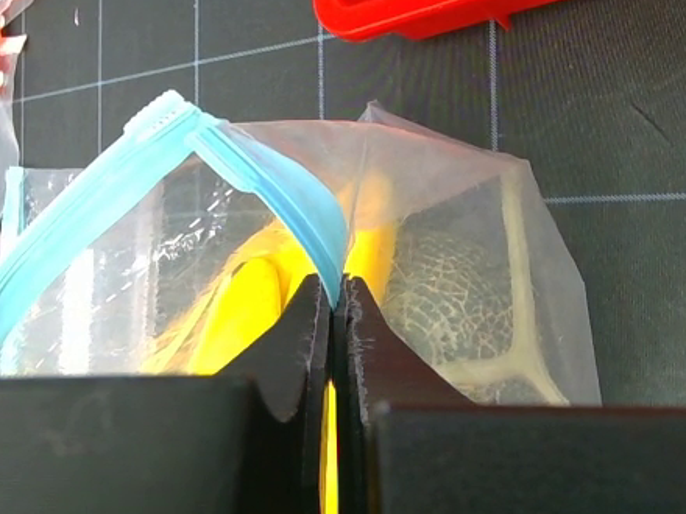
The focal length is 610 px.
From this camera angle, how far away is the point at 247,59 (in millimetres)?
405

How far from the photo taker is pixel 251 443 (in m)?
0.039

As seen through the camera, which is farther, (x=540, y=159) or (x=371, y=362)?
(x=540, y=159)

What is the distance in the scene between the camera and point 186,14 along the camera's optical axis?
1.415ft

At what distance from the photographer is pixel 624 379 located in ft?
0.977

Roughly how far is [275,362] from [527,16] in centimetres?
28.4

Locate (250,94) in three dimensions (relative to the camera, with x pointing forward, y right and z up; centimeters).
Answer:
(40.5, -6.2, 11.0)

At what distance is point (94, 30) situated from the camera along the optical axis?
0.481 meters

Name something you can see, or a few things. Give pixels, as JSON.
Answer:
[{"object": "melon", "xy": [445, 290]}, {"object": "teal-blue zipper", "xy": [78, 235]}]

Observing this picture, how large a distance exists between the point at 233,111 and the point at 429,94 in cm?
14.4

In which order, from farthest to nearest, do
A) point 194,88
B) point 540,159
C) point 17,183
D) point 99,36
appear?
point 17,183, point 99,36, point 194,88, point 540,159

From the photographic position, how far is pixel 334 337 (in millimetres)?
110

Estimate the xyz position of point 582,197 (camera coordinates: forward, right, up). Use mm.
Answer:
(303, 120, 30)

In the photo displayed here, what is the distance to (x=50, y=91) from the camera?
511 millimetres

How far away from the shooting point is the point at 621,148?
293mm

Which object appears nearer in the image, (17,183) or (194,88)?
(194,88)

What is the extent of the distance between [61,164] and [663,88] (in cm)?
44.6

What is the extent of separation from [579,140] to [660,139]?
0.037 metres
